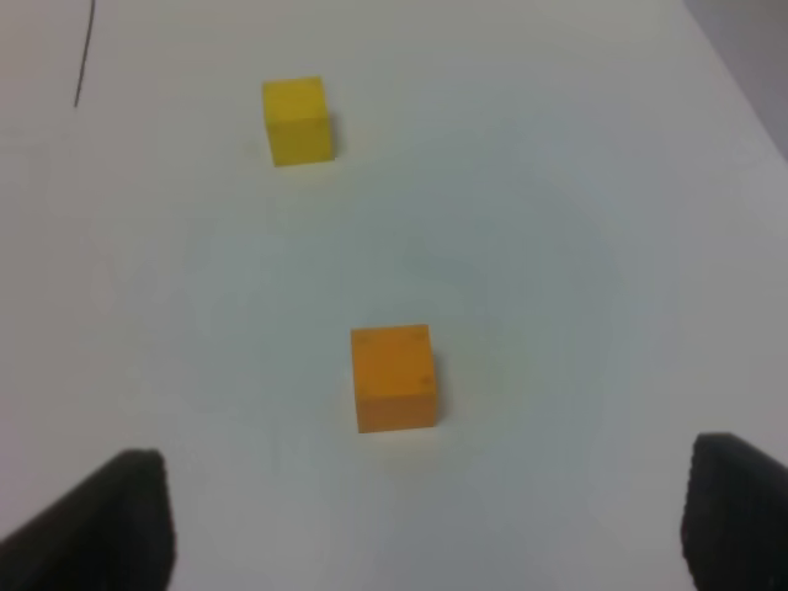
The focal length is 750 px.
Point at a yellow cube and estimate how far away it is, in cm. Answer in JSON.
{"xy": [297, 120], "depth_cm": 46.7}
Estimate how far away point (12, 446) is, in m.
0.37
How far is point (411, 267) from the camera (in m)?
0.45
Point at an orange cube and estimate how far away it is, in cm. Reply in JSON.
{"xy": [392, 378], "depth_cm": 35.8}
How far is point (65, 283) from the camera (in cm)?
43.2
